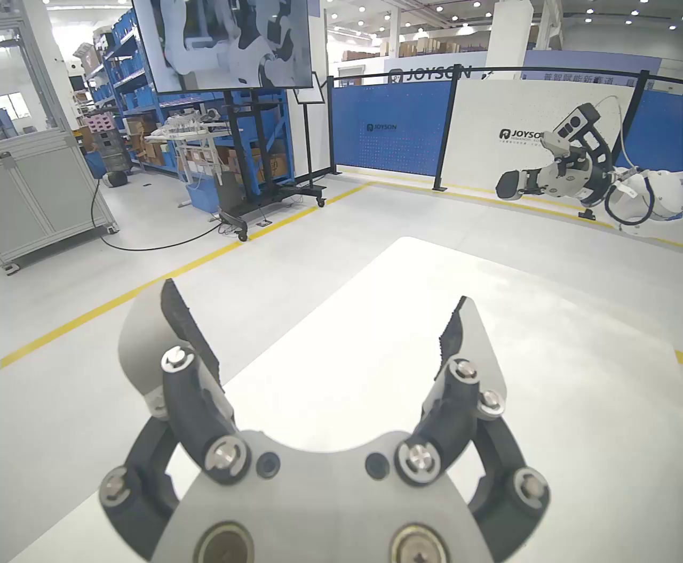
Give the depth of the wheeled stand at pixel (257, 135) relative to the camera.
Seen from the camera, the wheeled stand at pixel (257, 135) lies at a depth of 2256 millimeters.
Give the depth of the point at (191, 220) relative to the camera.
Seen from the camera, the point at (191, 220) lies at a depth of 2556 millimeters.
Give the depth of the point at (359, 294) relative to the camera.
Seen from the camera, the point at (359, 294) lies at a depth of 535 millimeters.
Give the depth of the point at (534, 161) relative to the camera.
Seen from the camera, the point at (534, 161) lies at a depth of 2247 millimeters.
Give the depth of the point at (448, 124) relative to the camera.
Seen from the camera, the point at (448, 124) lies at a depth of 2525 millimeters.
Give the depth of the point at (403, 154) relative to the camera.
Seen from the camera, the point at (403, 154) lies at a depth of 2990 millimeters.
